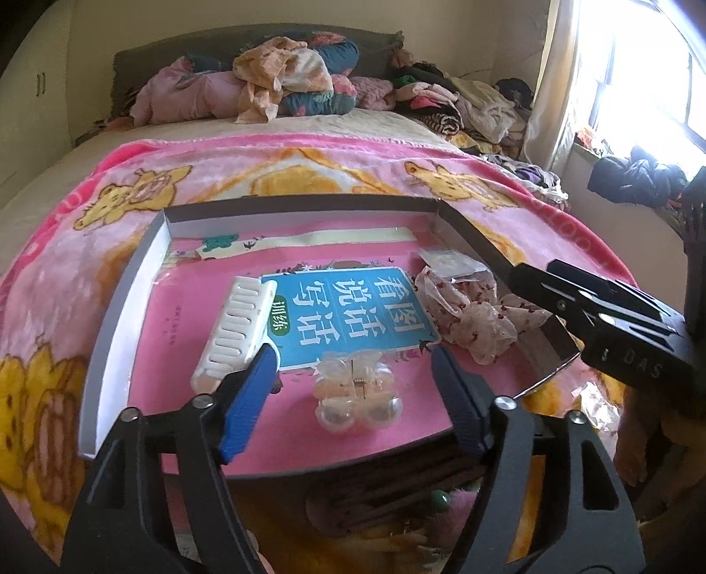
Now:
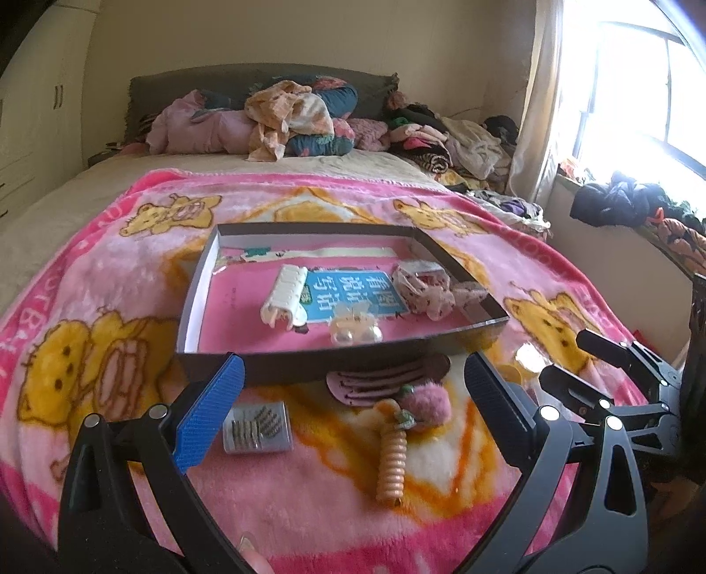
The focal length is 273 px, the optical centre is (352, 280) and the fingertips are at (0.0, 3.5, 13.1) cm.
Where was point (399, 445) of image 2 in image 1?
out of view
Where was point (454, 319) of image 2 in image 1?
[511, 362]
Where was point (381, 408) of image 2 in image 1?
[395, 541]
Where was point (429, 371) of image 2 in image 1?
[474, 462]
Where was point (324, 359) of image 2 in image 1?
[302, 476]
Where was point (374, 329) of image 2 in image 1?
[391, 398]
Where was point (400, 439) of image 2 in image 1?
out of view
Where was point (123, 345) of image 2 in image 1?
[51, 399]
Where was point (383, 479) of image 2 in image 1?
out of view
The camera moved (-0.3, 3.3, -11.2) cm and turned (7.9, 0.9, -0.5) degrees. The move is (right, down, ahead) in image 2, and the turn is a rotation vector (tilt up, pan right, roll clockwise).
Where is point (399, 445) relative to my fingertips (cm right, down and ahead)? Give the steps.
Same point in image 1: out of view, so can't triangulate
Depth ≈ 15.4 cm
Right of the camera ≈ 3.1 cm
Down from the camera ≈ 10.8 cm
Offset = (right, down, depth) - fingertips = (3.1, 10.8, 15.4) - (0.0, 3.5, 13.1) = (3.1, 7.3, 2.3) cm
Between the fingers? no
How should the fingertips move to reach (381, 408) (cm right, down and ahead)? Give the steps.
Same point in image 1: (395, 541)
Lens distortion: too large to triangulate
Depth ≈ 17.0 cm
Right of the camera ≈ 2.0 cm
Down from the camera ≈ 8.7 cm
Offset = (right, down, depth) - fingertips = (2.0, 8.7, 17.0) - (0.0, 3.5, 13.1) = (2.0, 5.2, 3.9) cm
Between the fingers? no
